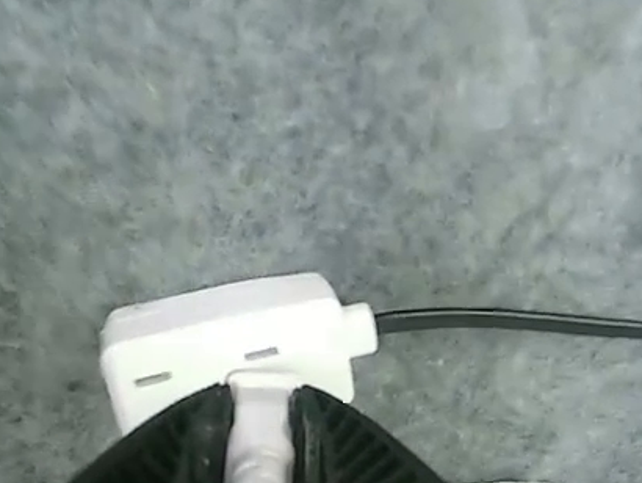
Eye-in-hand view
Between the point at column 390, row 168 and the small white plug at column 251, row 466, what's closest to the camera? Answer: The small white plug at column 251, row 466.
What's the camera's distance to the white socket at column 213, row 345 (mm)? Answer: About 138mm.
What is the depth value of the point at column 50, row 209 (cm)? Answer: About 14.0cm.
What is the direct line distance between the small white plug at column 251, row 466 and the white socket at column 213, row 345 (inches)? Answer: About 1.2in.
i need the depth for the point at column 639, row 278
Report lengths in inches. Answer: About 6.6in.
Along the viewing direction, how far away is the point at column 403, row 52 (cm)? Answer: About 14.0cm.
